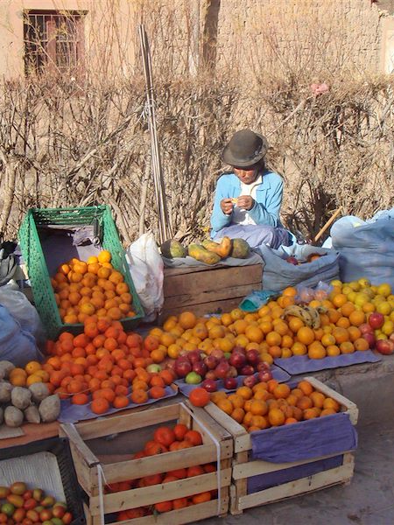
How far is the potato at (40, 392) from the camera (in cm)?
360.7
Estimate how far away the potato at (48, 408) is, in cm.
353.5
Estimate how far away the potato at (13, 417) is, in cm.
345.5
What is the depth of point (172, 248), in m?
5.246
